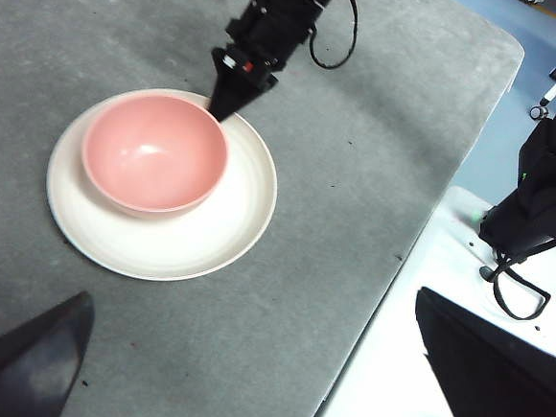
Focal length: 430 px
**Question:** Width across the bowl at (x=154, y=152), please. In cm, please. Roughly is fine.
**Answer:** 14cm

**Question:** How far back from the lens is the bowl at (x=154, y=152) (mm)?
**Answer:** 451mm

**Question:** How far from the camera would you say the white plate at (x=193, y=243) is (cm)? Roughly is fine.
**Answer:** 41cm

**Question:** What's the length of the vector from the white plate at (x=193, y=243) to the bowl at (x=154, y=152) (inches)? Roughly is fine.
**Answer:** 4in

